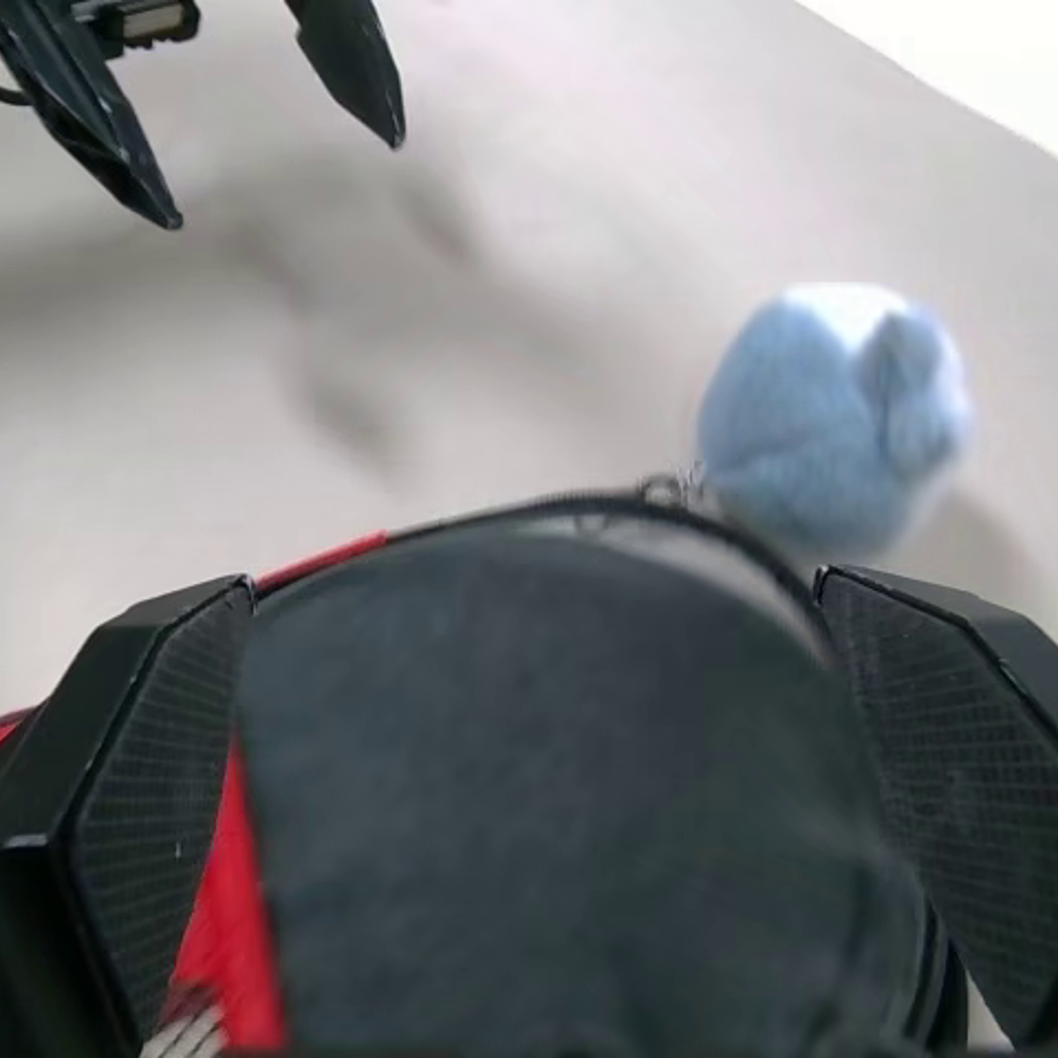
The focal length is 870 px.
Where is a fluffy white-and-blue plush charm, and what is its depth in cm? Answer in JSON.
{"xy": [836, 408], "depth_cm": 23.2}
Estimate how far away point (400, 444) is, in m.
0.274
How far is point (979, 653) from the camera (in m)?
0.074
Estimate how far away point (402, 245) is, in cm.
33.5
